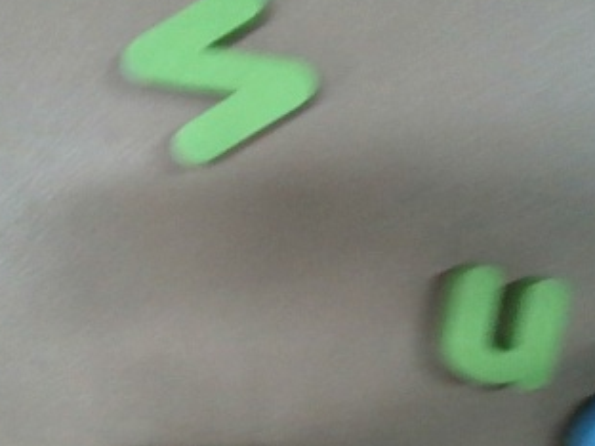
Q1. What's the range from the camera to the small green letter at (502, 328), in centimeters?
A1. around 16.5 cm

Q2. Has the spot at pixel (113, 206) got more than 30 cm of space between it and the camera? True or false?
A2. false

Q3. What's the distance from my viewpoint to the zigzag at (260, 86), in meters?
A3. around 0.154 m

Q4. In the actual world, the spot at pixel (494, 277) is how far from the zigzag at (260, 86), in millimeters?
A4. around 63 mm

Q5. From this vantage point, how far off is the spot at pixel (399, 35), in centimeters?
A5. around 16.4 cm

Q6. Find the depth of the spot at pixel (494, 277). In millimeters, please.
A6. around 159 mm

